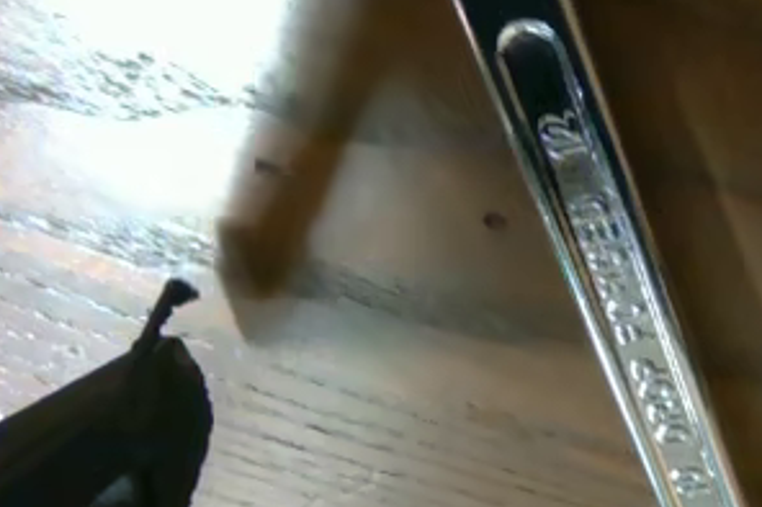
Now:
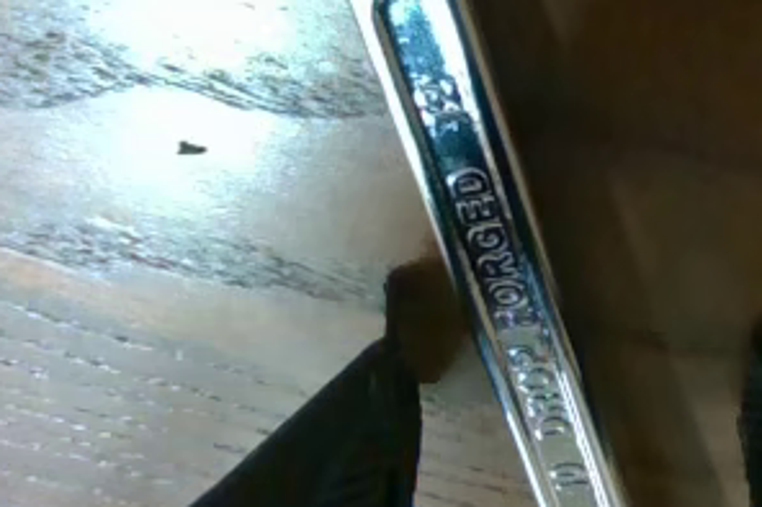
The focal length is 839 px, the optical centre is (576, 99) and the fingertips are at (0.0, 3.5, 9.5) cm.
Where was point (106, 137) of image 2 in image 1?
[186, 151]
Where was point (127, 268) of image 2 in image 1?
[195, 271]
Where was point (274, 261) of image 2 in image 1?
[339, 274]
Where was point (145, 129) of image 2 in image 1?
[224, 146]
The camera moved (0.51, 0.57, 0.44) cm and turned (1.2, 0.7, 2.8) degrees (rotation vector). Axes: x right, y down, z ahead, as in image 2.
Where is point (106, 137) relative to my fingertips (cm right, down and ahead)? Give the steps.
In image 1: (186, 151)
Lens distortion: small
Corrected for the turn = (186, 151) rotated by (-1.2, -0.7, -2.8) degrees = (176, 188)
Parallax in x = 176 - 106 = 70 px
Pixels from centre = 176 - 576 = -400 px
Depth = (focal length * move right - pixels from centre * move ahead) / parallax = (839 * 0.51 - (-400) * 0.44) / 70 = (427.89 - (-176)) / 70 = 603.89 / 70 = 8.6 cm
Right of the camera = (x - centre x) * depth / focal length = (106 - 576) * 8.6 / 839 = -4.8 cm
Down from the camera = (y - centre y) * depth / focal length = (137 - 99) * 8.6 / 839 = 0.4 cm
From the fingertips = (right, down, depth) - fingertips = (-4.8, 0.4, 8.6) - (0.0, 3.5, 9.5) = (-4.8, -3.1, -0.9) cm
Between the fingers? no
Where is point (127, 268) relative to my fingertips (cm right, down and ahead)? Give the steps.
In image 1: (195, 271)
Lens distortion: small
Corrected for the turn = (195, 271) rotated by (-1.2, -0.7, -2.8) degrees = (190, 309)
Parallax in x = 190 - 127 = 63 px
Pixels from centre = 190 - 576 = -386 px
Depth = (focal length * move right - pixels from centre * move ahead) / parallax = (839 * 0.51 - (-386) * 0.44) / 63 = (427.89 - (-169.84)) / 63 = 597.73 / 63 = 9.5 cm
Right of the camera = (x - centre x) * depth / focal length = (127 - 576) * 9.5 / 839 = -5.1 cm
Down from the camera = (y - centre y) * depth / focal length = (268 - 99) * 9.5 / 839 = 1.9 cm
From the fingertips = (right, down, depth) - fingertips = (-5.1, 1.9, 9.5) - (0.0, 3.5, 9.5) = (-5.1, -1.6, 0.0) cm
Between the fingers? no
